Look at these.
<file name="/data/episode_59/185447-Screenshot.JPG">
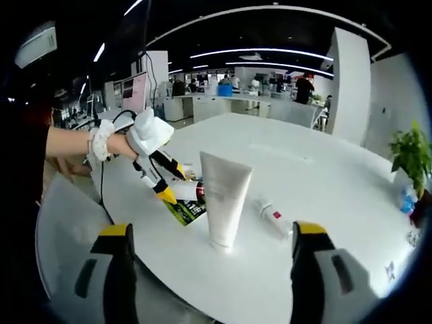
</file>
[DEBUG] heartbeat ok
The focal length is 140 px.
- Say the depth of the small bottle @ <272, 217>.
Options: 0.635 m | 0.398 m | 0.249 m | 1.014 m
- 0.249 m
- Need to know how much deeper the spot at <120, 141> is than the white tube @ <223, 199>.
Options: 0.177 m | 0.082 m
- 0.082 m
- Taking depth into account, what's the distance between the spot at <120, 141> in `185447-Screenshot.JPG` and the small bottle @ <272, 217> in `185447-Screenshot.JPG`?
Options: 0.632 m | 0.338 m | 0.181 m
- 0.338 m
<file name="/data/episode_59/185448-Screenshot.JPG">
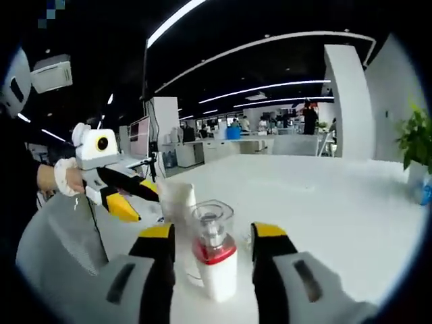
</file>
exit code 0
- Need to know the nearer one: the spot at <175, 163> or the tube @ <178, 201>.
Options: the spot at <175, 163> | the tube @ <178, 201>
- the tube @ <178, 201>
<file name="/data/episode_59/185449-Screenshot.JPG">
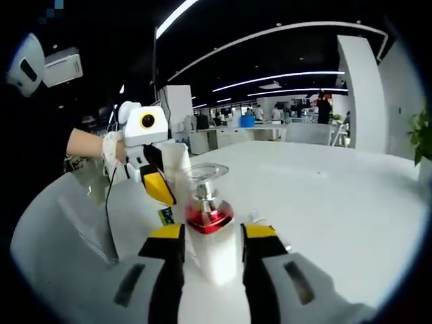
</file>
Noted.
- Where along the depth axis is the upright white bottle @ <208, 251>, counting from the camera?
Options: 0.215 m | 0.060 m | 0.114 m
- 0.114 m
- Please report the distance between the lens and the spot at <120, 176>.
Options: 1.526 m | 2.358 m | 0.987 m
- 1.526 m
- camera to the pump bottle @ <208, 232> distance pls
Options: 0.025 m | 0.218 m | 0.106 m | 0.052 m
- 0.106 m
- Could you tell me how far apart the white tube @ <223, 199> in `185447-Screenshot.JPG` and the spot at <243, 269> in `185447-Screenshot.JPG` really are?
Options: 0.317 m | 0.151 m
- 0.151 m
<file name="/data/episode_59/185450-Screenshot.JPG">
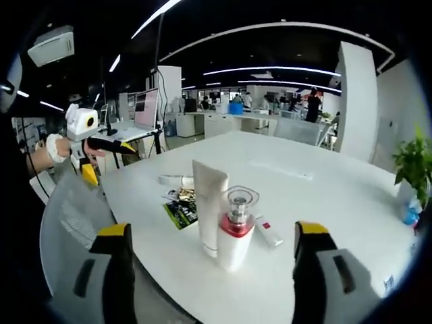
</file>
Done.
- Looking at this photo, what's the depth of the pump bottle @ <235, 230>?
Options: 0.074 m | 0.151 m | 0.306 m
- 0.151 m
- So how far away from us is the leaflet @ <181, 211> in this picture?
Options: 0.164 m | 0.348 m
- 0.348 m
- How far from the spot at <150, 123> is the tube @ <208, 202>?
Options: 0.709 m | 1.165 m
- 0.709 m
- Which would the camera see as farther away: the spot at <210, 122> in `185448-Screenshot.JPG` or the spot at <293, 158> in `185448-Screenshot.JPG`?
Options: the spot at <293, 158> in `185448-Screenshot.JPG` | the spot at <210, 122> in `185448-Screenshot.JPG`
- the spot at <210, 122> in `185448-Screenshot.JPG`
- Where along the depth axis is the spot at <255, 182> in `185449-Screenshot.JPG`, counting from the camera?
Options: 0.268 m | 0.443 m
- 0.443 m
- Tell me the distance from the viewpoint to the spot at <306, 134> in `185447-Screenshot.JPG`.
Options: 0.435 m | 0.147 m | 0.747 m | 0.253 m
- 0.747 m
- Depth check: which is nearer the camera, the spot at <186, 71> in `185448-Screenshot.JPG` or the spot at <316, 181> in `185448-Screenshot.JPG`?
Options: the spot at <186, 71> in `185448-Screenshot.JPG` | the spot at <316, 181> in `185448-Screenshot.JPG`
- the spot at <316, 181> in `185448-Screenshot.JPG`
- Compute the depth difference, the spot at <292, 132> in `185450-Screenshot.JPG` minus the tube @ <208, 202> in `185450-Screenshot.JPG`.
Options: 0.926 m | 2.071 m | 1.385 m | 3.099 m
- 0.926 m
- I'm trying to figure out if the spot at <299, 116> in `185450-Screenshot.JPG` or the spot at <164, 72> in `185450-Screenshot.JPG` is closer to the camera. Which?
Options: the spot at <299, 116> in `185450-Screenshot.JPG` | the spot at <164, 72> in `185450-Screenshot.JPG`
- the spot at <299, 116> in `185450-Screenshot.JPG`
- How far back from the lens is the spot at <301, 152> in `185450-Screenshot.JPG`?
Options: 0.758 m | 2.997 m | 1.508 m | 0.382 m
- 0.758 m
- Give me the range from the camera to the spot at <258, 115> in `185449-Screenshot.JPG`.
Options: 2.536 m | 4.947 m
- 4.947 m
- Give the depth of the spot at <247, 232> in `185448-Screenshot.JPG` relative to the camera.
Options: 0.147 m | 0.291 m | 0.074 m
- 0.291 m
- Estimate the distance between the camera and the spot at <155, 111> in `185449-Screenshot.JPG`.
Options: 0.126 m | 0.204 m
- 0.204 m
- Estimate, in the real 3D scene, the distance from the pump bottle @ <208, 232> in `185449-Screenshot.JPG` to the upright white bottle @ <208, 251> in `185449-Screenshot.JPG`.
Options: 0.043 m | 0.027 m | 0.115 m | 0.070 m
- 0.027 m
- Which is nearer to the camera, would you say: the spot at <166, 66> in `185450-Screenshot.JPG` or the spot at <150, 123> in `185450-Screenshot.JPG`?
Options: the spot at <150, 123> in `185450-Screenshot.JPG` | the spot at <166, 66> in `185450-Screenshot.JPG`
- the spot at <150, 123> in `185450-Screenshot.JPG`
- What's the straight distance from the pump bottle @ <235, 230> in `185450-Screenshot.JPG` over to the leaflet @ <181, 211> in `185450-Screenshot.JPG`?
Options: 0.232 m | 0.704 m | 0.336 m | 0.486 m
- 0.232 m
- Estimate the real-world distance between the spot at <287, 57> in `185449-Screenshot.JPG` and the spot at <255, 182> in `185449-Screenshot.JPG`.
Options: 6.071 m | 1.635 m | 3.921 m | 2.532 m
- 3.921 m
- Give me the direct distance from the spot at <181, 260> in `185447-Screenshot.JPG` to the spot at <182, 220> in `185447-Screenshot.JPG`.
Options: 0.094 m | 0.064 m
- 0.094 m
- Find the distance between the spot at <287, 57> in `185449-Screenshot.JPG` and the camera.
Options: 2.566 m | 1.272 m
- 2.566 m
